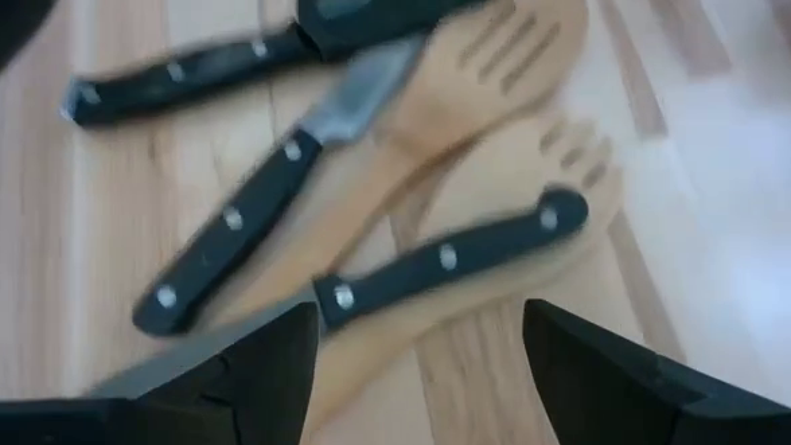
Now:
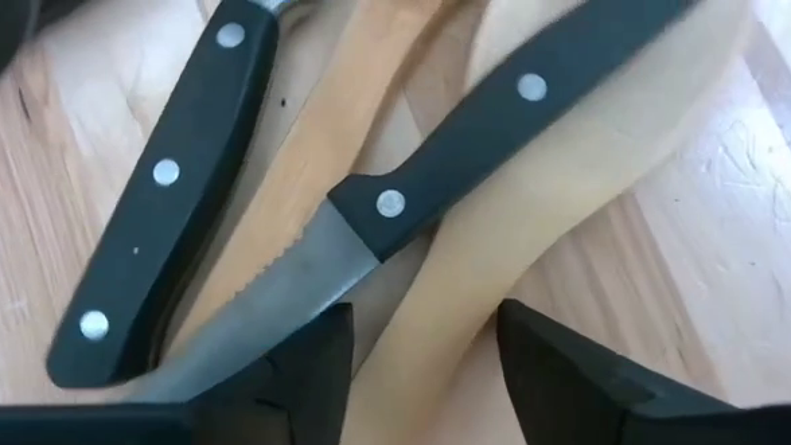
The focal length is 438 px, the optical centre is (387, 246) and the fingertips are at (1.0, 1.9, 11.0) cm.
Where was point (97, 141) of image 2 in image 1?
[189, 181]
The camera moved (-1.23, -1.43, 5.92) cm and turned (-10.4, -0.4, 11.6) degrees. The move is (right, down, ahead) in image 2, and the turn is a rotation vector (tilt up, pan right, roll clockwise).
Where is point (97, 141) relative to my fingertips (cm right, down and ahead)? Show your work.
In image 1: (189, 181)
Lens distortion: small
Corrected for the turn = (189, 181) rotated by (10.4, 0.4, -11.6) degrees = (168, 141)
Shift in x = 168 - 97 = 71 px
Pixels from centre = 168 - 387 = -219 px
Depth = (focal length * move right - pixels from centre * move ahead) / shift = (438 * (-1.23) - (-219) * 5.92) / 71 = (-538.74 - (-1296.48)) / 71 = 757.74 / 71 = 10.7 cm
Right of the camera = (x - centre x) * depth / focal length = (97 - 387) * 10.7 / 438 = -7.1 cm
Down from the camera = (y - centre y) * depth / focal length = (141 - 246) * 10.7 / 438 = -2.6 cm
From the fingertips = (right, down, depth) - fingertips = (-7.1, -2.6, 10.7) - (1.0, 1.9, 11.0) = (-8.1, -4.5, -0.3) cm
If I closed now, would that point be between the fingertips? no
